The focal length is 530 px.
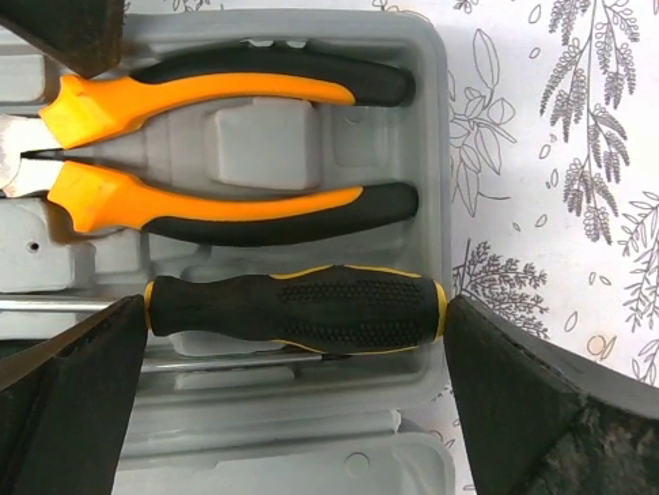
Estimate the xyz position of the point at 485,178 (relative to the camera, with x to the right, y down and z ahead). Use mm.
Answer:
(55, -24, 191)

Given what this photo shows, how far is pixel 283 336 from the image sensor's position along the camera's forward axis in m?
0.146

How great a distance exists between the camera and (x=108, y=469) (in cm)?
11.5

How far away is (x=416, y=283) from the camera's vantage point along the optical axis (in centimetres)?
14.8

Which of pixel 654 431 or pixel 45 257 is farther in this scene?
pixel 45 257

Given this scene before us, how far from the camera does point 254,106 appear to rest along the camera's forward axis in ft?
0.514

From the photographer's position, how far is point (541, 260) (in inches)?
7.81

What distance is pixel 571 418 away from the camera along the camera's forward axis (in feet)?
0.266

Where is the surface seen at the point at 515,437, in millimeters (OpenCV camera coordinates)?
(35, 35, 102)

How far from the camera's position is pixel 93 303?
0.513 ft

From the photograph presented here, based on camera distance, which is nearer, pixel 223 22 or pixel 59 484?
pixel 59 484

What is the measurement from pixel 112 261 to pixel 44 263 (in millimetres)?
19

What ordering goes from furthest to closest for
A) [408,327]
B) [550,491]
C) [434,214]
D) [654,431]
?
[434,214] → [408,327] → [550,491] → [654,431]

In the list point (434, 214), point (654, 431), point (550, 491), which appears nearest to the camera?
point (654, 431)

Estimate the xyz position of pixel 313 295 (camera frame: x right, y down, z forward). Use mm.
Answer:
(-5, 13, 144)

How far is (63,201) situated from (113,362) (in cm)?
5.5

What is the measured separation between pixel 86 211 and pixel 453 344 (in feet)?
0.352

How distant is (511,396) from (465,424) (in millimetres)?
31

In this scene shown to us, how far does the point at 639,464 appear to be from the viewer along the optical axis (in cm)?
6.5

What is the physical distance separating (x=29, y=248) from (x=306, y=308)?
0.084m

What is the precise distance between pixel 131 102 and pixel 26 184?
3.9cm

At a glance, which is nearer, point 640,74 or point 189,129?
point 189,129

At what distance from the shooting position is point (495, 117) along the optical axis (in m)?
0.190
